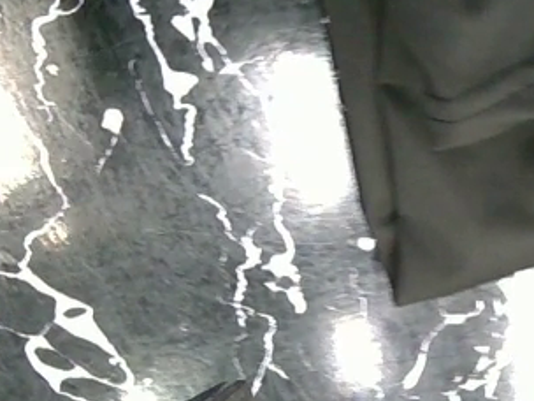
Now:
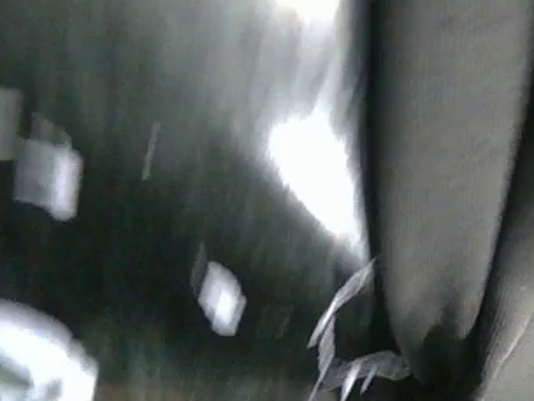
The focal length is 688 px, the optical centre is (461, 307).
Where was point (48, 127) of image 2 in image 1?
out of view
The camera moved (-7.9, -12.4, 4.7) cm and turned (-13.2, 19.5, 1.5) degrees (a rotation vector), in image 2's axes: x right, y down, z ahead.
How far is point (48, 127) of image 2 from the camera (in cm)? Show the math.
Match in image 1: out of view, so can't triangulate
Estimated depth: about 5.3 cm
